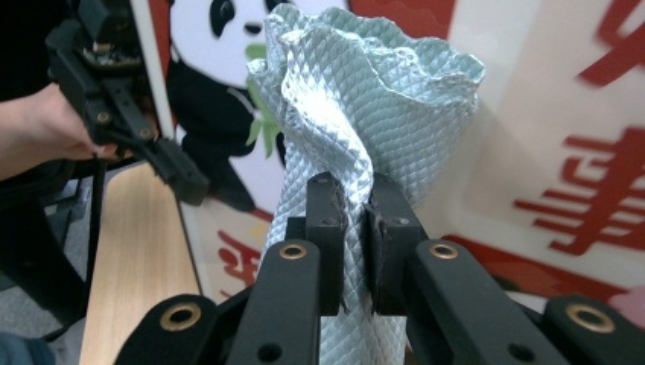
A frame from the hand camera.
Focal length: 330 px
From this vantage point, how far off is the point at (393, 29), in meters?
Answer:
About 0.09 meters
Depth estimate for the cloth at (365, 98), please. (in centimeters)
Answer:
About 8 centimeters
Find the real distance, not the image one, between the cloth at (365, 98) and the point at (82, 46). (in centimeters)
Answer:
About 18 centimeters
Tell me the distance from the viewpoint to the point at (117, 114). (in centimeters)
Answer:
About 18 centimeters
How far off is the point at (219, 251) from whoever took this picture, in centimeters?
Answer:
About 22 centimeters
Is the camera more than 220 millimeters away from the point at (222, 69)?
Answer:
No
